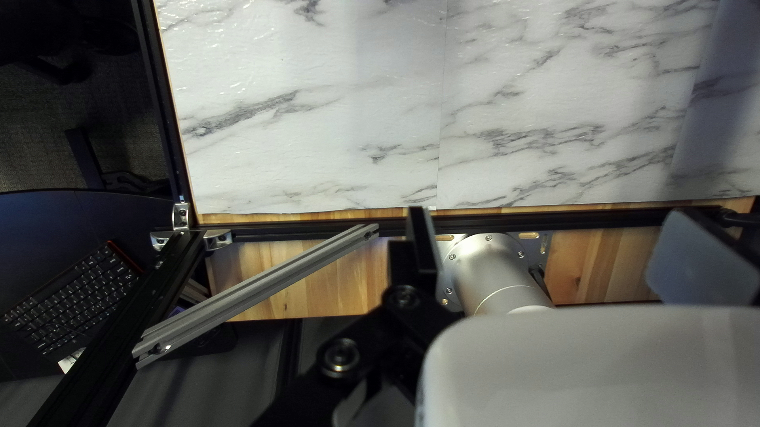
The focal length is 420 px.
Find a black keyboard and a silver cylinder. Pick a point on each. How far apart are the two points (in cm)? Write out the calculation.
Black keyboard: at (59, 316), depth ≈ 78.2 cm
Silver cylinder: at (487, 274), depth ≈ 49.2 cm
Difference in the image plane ≈ 72.9 cm
Depth difference = 78.2 − 49.2 = 29.0 cm
Distance = √(difference in the image plane² + depth difference²) = √(72.9² + 29.0²) = 78.5 cm
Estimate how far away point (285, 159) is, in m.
0.51
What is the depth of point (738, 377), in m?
0.06
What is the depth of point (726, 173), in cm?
56.0
